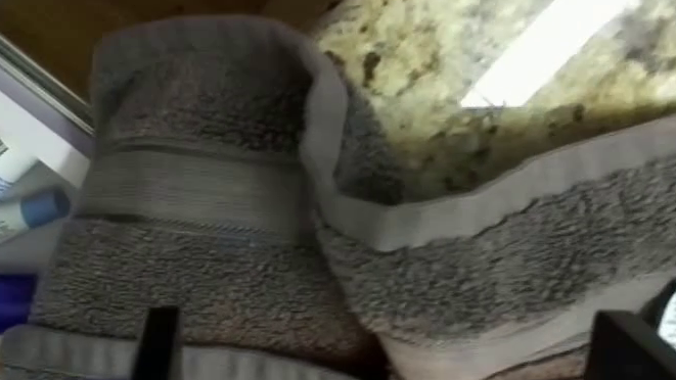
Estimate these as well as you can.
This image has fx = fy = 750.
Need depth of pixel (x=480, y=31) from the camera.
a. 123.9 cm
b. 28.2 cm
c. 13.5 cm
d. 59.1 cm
b. 28.2 cm
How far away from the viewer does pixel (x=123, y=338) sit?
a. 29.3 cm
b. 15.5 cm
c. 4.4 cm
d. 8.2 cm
a. 29.3 cm
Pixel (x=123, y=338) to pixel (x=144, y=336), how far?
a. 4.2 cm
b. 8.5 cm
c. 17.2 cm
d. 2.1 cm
c. 17.2 cm
